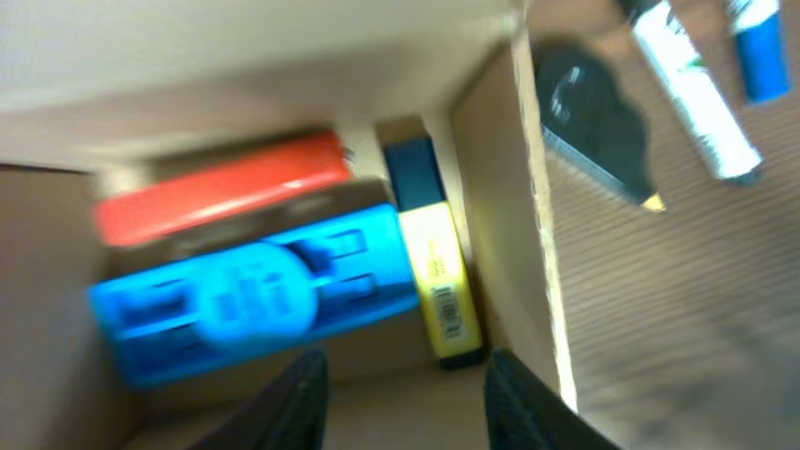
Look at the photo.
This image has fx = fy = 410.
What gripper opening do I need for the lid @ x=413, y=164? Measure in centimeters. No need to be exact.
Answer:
2 cm
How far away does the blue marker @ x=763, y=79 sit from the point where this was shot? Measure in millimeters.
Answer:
203 mm
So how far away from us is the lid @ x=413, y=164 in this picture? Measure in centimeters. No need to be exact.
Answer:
19 cm
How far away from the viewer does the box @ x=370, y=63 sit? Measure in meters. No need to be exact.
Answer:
0.12 m
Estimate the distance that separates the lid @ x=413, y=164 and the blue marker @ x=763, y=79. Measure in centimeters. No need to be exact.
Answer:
18 cm
